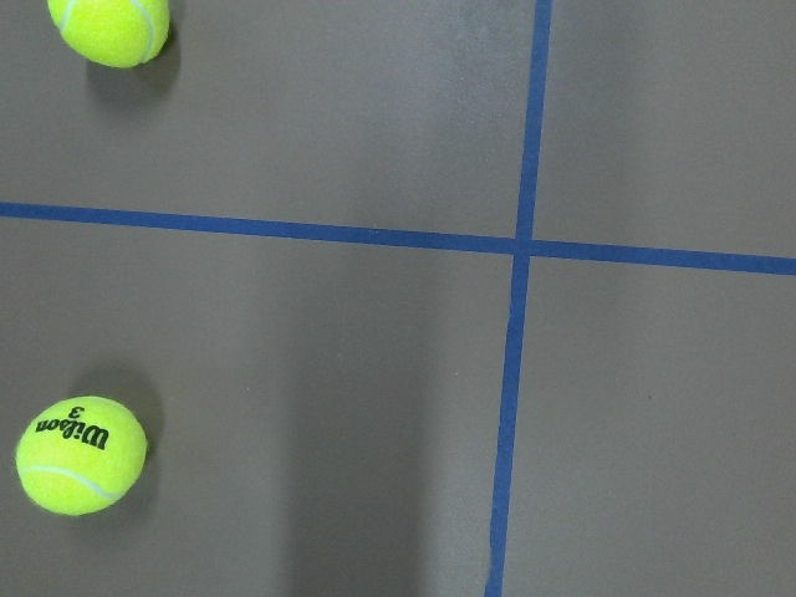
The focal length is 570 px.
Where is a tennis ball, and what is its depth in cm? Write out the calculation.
Pixel: (81, 453)
Endpoints: (56, 405), (106, 506)
Span in pixels = sqrt((106 - 56)^2 + (506 - 405)^2) = 113 px
Actual span ≈ 6.6 cm
Distance from the camera = focal length * actual span / span in pixels = 570 * 6.6 / 113 = 33.3 cm
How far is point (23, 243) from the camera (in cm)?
39.6
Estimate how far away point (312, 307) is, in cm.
37.1
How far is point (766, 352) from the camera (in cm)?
34.0
